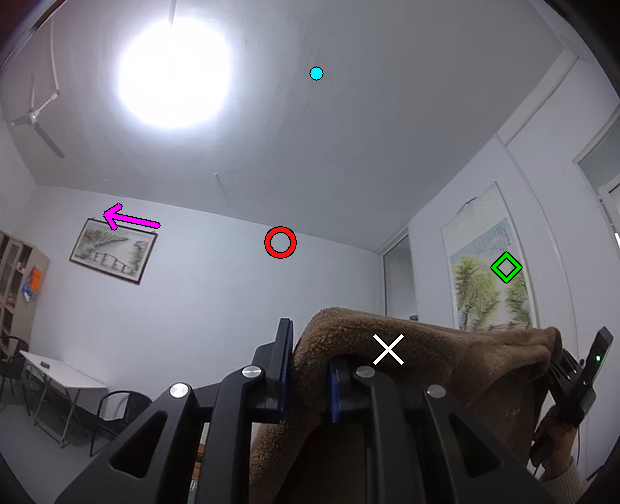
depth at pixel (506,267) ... 119.1 centimeters.
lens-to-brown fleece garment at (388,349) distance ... 8.9 centimeters.
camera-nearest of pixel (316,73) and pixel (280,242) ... Pixel (316,73).
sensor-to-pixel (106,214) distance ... 225.7 centimeters.
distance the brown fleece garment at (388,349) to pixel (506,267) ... 172.7 centimeters.
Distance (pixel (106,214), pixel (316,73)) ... 292.6 centimeters.
